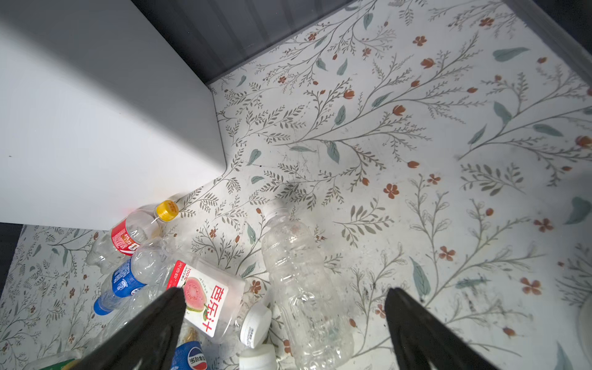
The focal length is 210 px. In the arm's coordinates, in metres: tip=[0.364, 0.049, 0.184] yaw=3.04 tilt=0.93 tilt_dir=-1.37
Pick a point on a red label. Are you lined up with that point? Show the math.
Red label: at (124, 243)
Spot straight below the gripper: (337, 283)
Gap right in the picture ≈ -0.309 m
Gap up in the picture ≈ 0.055 m
Picture right, in the arm's axes = (cos(yaw), sin(yaw)) = (cos(3.04), sin(3.04)) = (-0.995, 0.101)
Picture up, in the arm's axes = (-sin(yaw), cos(yaw)) = (-0.101, -0.995)
Move = gap right * picture right + gap up * picture up = -0.309 * (-0.995, 0.101) + 0.055 * (-0.101, -0.995) = (0.302, -0.086) m
Goal = tip + move = (0.364, 0.049) + (0.302, -0.086) = (0.666, -0.037) m
Length of the move = sqrt(0.302^2 + (-0.086)^2) = 0.314 m
Lined up (within 0.02 m)? 0.314 >= 0.02, so no
